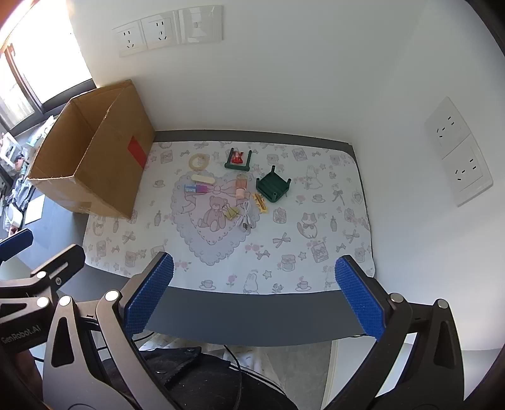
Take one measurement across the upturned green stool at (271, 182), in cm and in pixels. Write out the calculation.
Physical span ~ 6.5 cm
Edge pixels: (264, 176), (284, 194)
Span in the image = sqrt((284 - 264)**2 + (194 - 176)**2) = 27 px
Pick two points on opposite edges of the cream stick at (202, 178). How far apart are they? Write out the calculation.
Physical span ~ 5.9 cm
Edge pixels: (191, 176), (215, 181)
Span in the image = sqrt((215 - 191)**2 + (181 - 176)**2) = 25 px
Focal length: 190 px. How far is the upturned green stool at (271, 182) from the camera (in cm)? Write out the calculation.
Depth = focal length * physical span / span in the image = 190 * 6.5 / 27 = 45.7 cm
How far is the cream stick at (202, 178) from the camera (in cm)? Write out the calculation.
Depth = focal length * physical span / span in the image = 190 * 5.9 / 25 = 44.8 cm
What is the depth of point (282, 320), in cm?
34.2
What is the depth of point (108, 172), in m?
0.302
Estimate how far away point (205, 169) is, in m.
0.463
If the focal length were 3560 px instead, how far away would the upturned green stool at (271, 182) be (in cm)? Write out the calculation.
Depth = focal length * physical span / span in the image = 3560 * 6.5 / 27 = 857.0 cm
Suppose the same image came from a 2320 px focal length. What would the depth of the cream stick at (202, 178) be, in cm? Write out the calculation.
Depth = focal length * physical span / span in the image = 2320 * 5.9 / 25 = 547.5 cm
